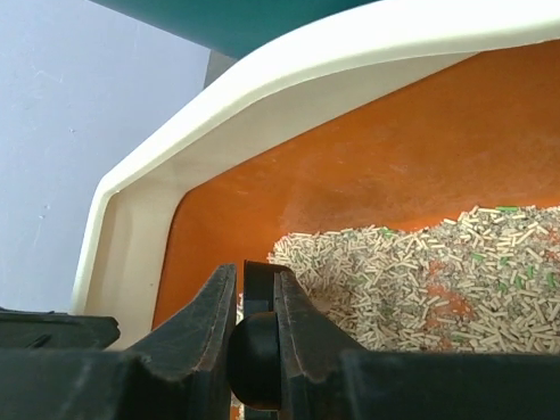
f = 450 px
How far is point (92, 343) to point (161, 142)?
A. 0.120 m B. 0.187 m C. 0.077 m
A
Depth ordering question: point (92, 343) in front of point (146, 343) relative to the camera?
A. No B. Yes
A
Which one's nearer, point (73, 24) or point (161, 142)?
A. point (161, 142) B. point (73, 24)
A
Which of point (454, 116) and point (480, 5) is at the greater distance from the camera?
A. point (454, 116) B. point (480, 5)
A
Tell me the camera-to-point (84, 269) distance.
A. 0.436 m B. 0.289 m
B
